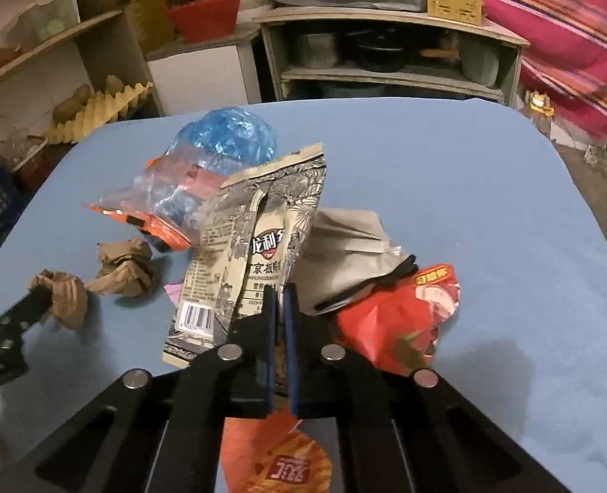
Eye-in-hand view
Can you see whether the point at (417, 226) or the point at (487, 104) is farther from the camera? point at (487, 104)
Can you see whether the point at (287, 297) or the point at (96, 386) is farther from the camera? point at (96, 386)
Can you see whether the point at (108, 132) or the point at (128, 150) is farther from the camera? point at (108, 132)
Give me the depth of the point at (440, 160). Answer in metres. 0.263
